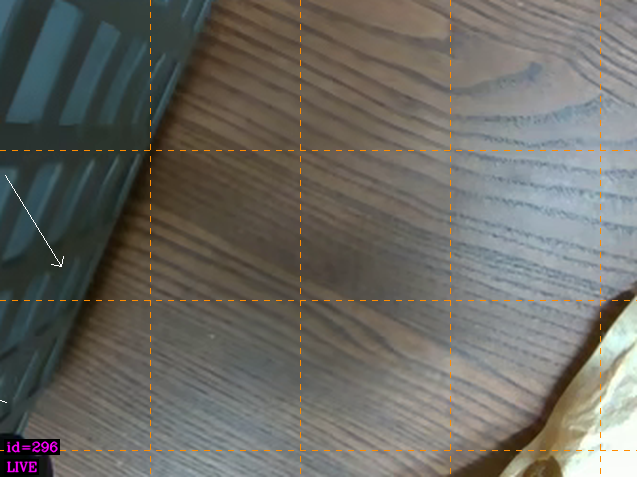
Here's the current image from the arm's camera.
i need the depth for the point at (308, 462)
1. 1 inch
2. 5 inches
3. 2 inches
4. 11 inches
4
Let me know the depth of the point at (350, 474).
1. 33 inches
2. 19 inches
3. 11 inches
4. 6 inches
3
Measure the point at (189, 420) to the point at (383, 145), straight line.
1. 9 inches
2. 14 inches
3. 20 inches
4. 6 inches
4
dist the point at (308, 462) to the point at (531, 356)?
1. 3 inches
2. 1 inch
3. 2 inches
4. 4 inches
4
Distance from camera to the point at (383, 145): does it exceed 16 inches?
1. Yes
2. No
2
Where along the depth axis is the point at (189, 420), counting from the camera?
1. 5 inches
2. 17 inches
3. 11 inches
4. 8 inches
3
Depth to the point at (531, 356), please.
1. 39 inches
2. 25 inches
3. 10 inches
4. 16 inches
3
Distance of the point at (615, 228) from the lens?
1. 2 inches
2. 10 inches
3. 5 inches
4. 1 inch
2
